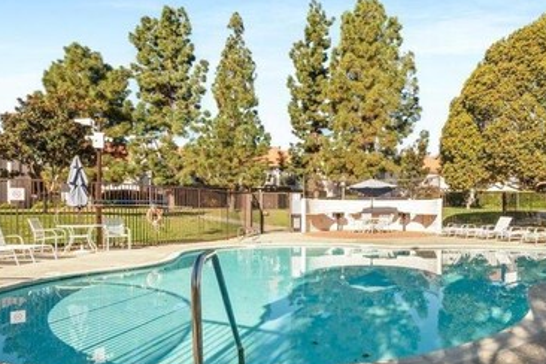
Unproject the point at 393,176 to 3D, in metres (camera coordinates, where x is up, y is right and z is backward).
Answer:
(0.34, 7.70, -31.92)

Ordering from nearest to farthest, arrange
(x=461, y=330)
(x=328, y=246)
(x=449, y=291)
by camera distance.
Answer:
1. (x=461, y=330)
2. (x=449, y=291)
3. (x=328, y=246)

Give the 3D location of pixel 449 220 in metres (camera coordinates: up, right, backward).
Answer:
(-2.13, 10.00, -27.67)

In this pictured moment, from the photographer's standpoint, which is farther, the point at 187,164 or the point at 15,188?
the point at 187,164

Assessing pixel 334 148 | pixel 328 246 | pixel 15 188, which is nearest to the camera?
pixel 15 188

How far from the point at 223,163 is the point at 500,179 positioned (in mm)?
18682

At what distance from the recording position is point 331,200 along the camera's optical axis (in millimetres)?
24240

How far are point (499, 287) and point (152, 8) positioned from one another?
31.1 meters

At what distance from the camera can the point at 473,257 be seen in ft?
48.7

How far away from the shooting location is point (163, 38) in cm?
3582

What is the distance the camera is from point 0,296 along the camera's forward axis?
930cm

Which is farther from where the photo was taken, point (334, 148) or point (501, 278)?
point (334, 148)

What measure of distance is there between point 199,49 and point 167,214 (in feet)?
59.5

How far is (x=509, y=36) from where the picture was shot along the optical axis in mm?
21989

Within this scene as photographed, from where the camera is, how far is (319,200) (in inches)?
943

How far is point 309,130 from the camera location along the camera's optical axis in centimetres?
3460

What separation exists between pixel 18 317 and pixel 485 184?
18.7 m

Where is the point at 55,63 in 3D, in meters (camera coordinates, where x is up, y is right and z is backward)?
(8.26, -15.07, -39.67)

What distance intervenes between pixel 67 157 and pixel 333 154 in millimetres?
16729

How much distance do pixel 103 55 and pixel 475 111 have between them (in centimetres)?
2763

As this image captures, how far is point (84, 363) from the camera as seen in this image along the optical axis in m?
6.41

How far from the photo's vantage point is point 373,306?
9.65 metres

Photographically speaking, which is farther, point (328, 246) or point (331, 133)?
point (331, 133)
